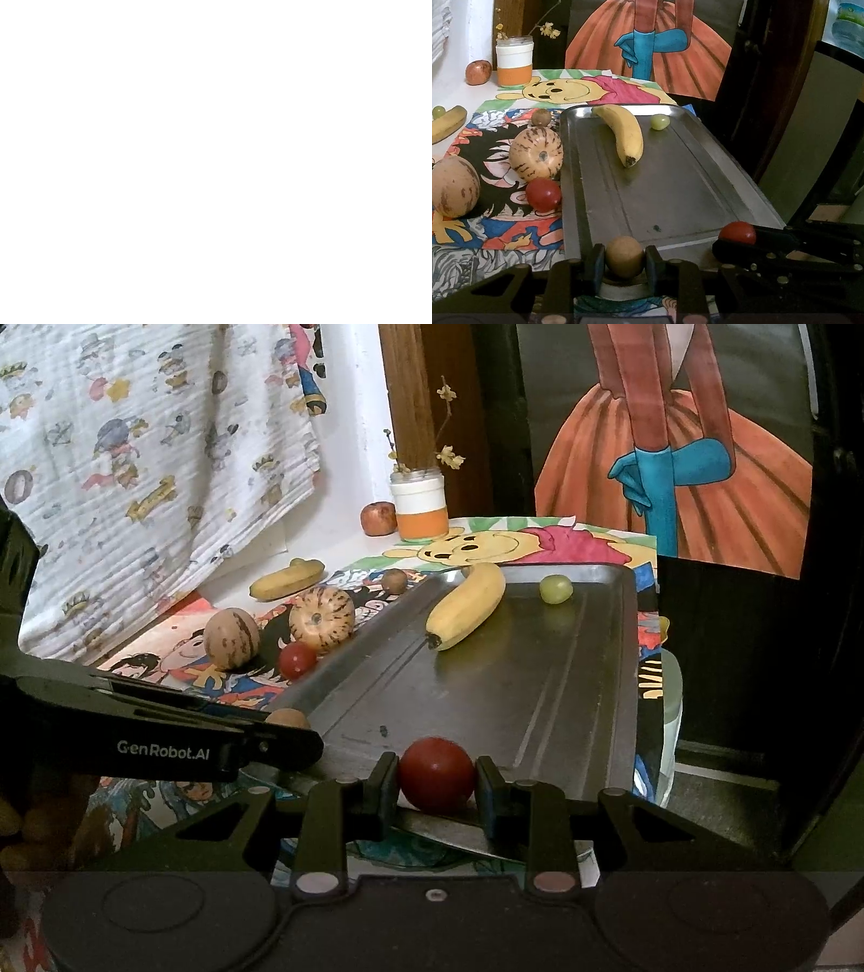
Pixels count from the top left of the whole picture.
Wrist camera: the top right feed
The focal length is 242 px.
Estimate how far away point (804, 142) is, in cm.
60.1
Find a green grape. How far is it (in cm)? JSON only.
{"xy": [660, 121], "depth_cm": 32.7}
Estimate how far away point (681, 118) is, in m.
0.368
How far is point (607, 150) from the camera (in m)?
0.287
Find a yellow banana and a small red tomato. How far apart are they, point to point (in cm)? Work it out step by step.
Yellow banana: pixel (625, 133), depth ≈ 26.4 cm
Small red tomato: pixel (542, 194), depth ≈ 18.8 cm
Gap across the image ≈ 9.5 cm
Depth gap = 26.4 - 18.8 = 7.6 cm
Distance = √(gap across the image² + depth gap²) = √(9.5² + 7.6²) = 12.2 cm
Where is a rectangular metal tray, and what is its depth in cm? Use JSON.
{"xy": [687, 195], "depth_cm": 24.2}
